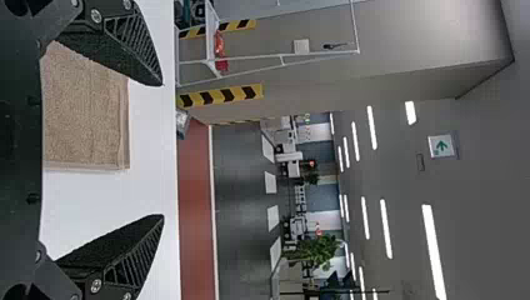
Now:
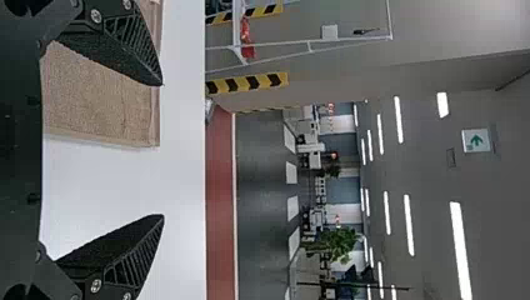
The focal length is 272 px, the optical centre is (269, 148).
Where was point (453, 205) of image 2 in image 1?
[424, 208]
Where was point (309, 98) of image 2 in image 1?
[285, 110]
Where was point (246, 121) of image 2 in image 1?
[223, 133]
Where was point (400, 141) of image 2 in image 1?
[374, 148]
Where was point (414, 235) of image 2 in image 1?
[391, 238]
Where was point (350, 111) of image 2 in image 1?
[326, 120]
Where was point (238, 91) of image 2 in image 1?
[213, 104]
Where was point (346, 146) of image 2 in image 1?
[324, 154]
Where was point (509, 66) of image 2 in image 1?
[464, 78]
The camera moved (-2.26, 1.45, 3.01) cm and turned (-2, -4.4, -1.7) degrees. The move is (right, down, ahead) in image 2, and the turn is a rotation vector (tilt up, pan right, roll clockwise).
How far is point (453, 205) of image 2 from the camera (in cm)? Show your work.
Same point in image 1: (424, 208)
Lens distortion: small
Corrected for the turn = (424, 208) rotated by (2, 4.4, 1.7) degrees = (450, 206)
Shift in x = 450 − 453 = -3 px, too small to triangulate
Depth ≈ 357.6 cm
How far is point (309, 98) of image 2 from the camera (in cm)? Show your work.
Same point in image 1: (285, 110)
Lens distortion: small
Corrected for the turn = (285, 110) rotated by (2, 4.4, 1.7) degrees = (308, 101)
Shift in y = 101 − 98 = 3 px, too small to triangulate
Depth ≈ 267.5 cm
